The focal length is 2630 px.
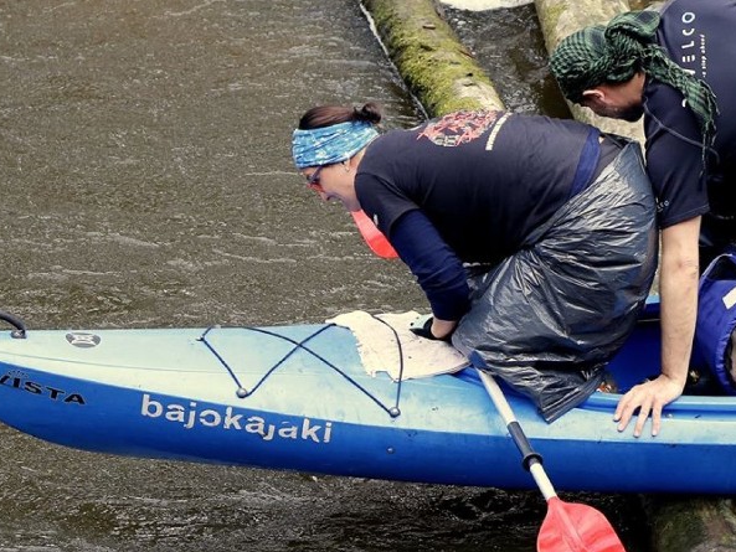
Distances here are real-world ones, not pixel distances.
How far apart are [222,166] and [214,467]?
367 centimetres

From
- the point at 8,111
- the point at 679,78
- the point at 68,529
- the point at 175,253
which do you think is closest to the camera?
the point at 679,78

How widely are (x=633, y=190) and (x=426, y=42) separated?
631 cm

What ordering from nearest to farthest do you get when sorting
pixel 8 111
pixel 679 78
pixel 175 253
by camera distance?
pixel 679 78 → pixel 175 253 → pixel 8 111

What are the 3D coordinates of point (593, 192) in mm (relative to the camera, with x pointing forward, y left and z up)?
(6979, -599, 221)

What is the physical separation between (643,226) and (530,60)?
7134mm

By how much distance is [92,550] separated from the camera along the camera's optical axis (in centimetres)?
799

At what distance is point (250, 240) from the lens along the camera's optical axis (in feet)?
36.8

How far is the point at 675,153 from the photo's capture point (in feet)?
22.5

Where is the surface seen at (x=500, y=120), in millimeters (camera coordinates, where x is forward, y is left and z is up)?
(6989, -353, 412)

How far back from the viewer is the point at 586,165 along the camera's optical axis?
22.9 ft

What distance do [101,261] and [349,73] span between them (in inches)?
124

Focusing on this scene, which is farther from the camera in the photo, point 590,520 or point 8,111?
point 8,111

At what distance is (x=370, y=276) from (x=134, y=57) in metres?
3.73

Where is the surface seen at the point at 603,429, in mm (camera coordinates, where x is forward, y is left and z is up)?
(7439, -667, -435)

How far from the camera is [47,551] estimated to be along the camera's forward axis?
7953 mm

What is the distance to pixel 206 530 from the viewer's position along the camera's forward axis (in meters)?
8.20

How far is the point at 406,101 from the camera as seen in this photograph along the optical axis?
43.8 ft

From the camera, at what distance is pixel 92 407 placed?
7393mm

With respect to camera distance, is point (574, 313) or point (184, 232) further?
point (184, 232)

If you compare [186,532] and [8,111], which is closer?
[186,532]

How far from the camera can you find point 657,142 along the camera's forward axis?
689 centimetres

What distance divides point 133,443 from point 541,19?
6541 mm
